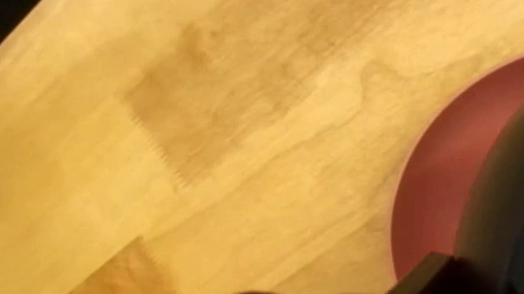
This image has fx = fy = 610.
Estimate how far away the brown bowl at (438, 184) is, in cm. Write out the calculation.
Actual size ~ 11.0 cm
Opposite edges: (392, 265), (521, 57)
Apparent size = sqrt((521 - 392)**2 + (265 - 57)**2) = 245 px
Depth = focal length * actual size / apparent size = 610 * 11.0 / 245 = 27.4 cm
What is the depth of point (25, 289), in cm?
43.1
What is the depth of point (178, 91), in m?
0.369
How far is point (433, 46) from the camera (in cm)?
32.7
